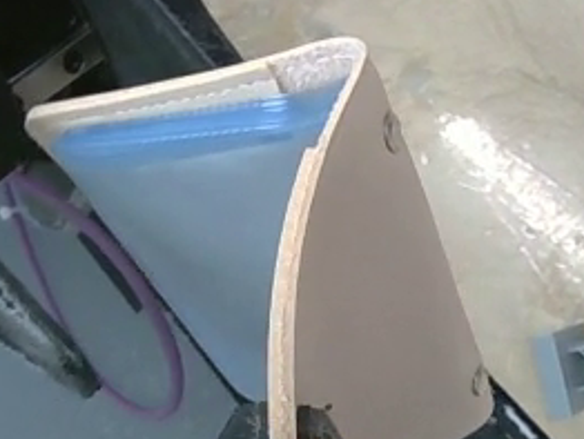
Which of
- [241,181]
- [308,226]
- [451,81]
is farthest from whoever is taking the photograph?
[451,81]

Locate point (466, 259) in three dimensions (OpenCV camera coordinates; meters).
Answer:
(0.073, 0.017, 0.369)

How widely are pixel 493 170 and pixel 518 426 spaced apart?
105 millimetres

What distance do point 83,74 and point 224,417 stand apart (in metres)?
0.26

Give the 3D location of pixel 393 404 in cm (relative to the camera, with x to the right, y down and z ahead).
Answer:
(2.0, 3.7, 17.3)

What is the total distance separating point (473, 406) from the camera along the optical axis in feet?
0.72

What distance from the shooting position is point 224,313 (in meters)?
0.18

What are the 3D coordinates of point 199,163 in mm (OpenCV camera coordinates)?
(-16, -10, 158)

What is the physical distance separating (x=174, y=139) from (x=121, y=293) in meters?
0.35

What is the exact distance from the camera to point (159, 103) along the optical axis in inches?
6.17

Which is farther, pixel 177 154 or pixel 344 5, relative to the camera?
pixel 344 5

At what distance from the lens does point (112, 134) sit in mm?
162

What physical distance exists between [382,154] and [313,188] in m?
0.03

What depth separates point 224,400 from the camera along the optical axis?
0.45 meters

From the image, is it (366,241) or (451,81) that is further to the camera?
(451,81)

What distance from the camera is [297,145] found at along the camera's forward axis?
15.0 centimetres

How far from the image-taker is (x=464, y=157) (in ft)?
1.21

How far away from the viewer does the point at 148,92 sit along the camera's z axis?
0.514ft

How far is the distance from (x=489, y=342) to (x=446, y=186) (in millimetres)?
68

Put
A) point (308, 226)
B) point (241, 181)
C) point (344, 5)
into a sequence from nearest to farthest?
point (308, 226), point (241, 181), point (344, 5)

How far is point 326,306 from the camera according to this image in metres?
0.14

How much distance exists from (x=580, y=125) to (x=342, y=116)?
0.737ft
